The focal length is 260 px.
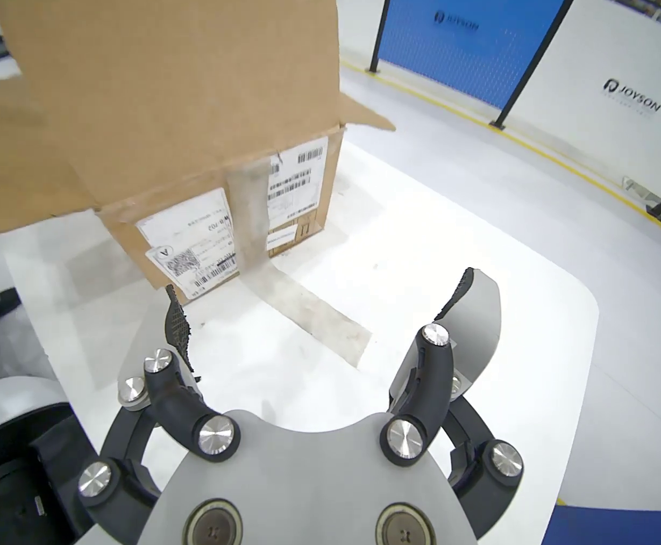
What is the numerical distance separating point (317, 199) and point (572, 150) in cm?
283.2

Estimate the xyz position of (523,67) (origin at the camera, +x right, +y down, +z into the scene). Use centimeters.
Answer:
(153.8, -162.5, 194.1)

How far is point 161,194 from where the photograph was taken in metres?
0.195

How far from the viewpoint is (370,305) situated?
34.0cm

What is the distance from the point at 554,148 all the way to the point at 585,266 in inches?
52.65

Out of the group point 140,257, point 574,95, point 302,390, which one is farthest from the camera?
point 574,95

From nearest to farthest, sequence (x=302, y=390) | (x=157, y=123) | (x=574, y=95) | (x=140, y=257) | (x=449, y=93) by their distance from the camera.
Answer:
(x=157, y=123), (x=140, y=257), (x=302, y=390), (x=574, y=95), (x=449, y=93)

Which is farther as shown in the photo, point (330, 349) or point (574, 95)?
point (574, 95)

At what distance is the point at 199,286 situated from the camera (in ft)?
0.969

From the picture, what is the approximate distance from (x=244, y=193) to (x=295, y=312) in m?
0.151

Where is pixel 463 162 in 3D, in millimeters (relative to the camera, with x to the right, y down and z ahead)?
(944, -788, 1857)

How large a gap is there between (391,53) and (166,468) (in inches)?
133.21

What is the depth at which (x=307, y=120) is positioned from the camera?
24.6 cm

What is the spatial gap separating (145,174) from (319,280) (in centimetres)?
22.2

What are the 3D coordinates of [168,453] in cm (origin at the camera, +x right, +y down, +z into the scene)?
(-14.6, 16.3, 22.2)

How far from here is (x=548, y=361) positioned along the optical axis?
33.4 centimetres

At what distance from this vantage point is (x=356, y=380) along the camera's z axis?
0.939 ft

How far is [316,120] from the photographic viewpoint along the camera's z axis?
25.2cm

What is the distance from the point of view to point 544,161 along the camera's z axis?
204.3 centimetres

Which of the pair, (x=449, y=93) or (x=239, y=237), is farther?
(x=449, y=93)

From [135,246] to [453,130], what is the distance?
2505mm

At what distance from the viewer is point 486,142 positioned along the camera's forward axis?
2.064 metres
